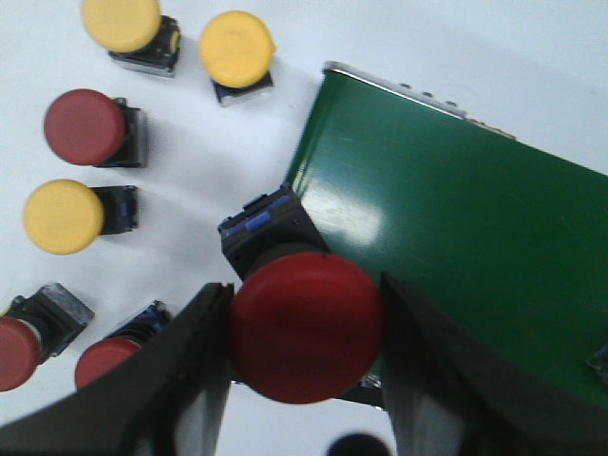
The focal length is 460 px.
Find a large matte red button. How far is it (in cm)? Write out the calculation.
Pixel: (307, 315)
Edge pixels: (230, 328), (382, 328)
Size in pixels = 382 − 230 = 152 px
True size ≈ 3.8 cm
Distance from the camera = focal length × true size / size in pixels = 460 × 3.8 / 152 = 11.5 cm
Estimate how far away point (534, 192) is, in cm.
26.1
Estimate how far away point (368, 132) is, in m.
0.251
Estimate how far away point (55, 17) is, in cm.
30.1
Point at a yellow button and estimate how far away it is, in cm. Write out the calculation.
Pixel: (64, 211)
Edge pixels: (63, 180), (63, 254)
Size in pixels = 254 − 180 = 74 px
True size ≈ 3.7 cm
Distance from the camera = focal length × true size / size in pixels = 460 × 3.7 / 74 = 23.0 cm
